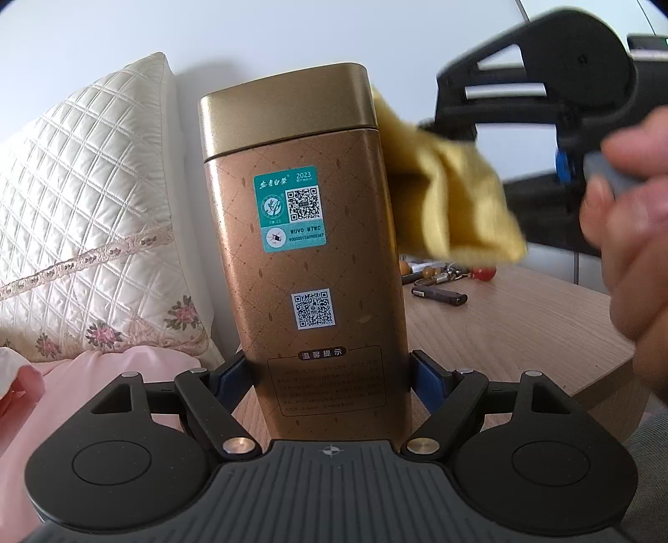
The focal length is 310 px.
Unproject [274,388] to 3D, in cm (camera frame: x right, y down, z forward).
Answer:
(-2.9, 3.9, 11.7)

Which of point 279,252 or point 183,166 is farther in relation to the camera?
point 183,166

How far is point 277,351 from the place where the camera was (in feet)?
0.37

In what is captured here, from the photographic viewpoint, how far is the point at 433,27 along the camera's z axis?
53.9cm

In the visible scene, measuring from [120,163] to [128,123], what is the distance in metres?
0.08

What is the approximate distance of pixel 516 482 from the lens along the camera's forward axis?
0.154 ft

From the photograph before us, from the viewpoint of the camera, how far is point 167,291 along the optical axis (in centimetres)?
48.1

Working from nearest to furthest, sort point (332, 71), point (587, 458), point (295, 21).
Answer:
point (587, 458)
point (332, 71)
point (295, 21)

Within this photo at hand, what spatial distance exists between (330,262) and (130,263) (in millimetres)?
505

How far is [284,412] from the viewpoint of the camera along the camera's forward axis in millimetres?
119

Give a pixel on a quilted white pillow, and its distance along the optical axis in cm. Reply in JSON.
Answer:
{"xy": [84, 217], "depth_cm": 41.7}

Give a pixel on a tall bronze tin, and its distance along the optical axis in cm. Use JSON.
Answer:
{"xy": [309, 259], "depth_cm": 10.6}

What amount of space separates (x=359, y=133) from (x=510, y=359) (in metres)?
0.24

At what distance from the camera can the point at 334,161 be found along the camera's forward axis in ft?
0.32

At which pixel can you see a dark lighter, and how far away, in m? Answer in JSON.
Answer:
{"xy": [439, 295], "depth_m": 0.416}

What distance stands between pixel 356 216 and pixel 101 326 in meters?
0.60

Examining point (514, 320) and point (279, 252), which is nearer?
point (279, 252)

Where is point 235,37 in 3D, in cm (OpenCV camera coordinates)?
(-24.8, -53.6, 50.4)

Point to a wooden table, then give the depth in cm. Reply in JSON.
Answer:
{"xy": [522, 330], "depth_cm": 30.2}

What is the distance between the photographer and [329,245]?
0.344 feet

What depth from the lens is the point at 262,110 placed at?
0.307 ft
